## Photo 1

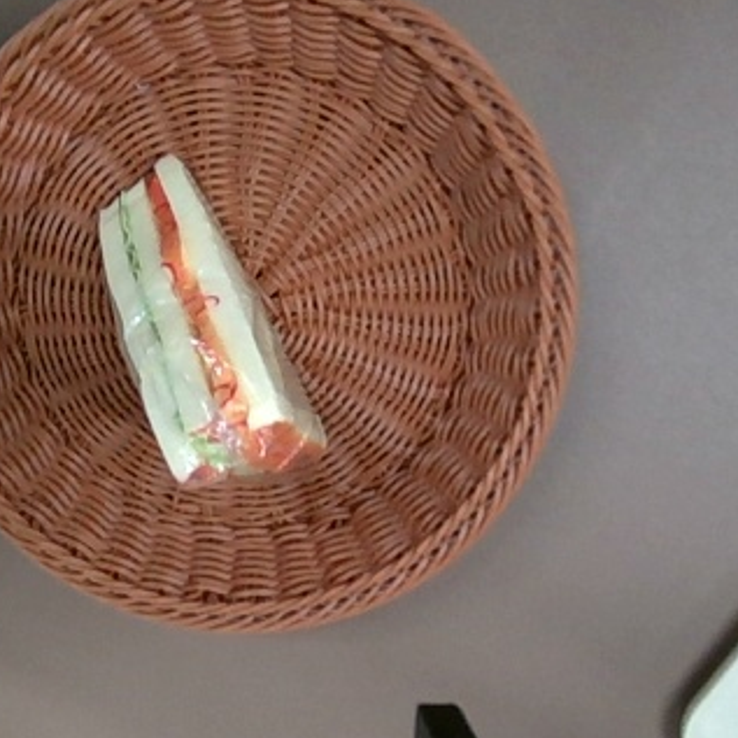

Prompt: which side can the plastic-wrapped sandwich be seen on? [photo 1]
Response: left

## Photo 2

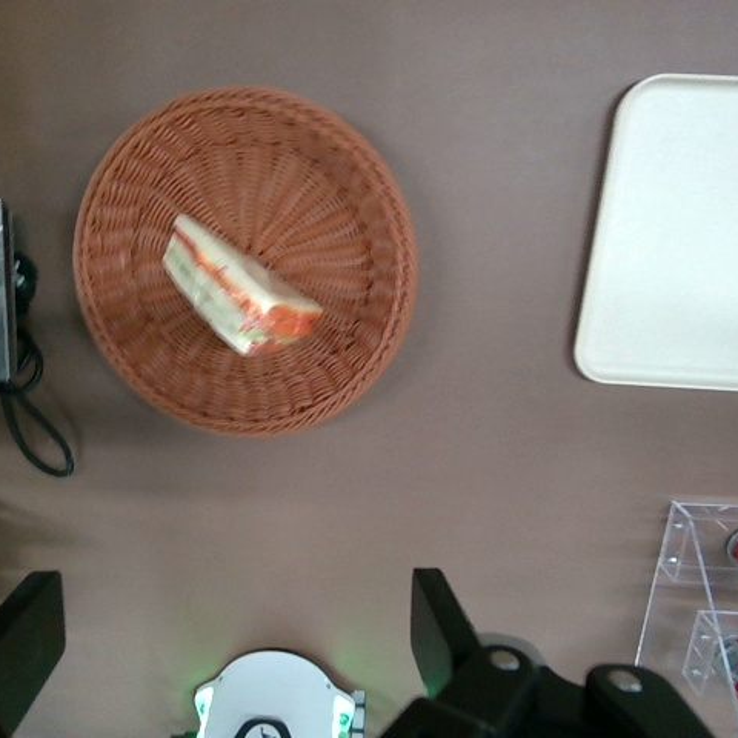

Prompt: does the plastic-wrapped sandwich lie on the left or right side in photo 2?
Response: left

